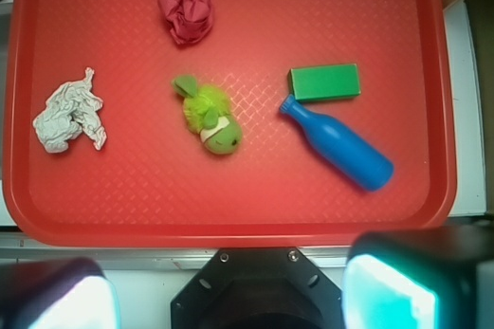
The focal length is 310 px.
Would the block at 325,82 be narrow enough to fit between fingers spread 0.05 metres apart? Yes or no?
yes
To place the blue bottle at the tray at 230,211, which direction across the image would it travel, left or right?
left
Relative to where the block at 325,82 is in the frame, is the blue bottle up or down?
down
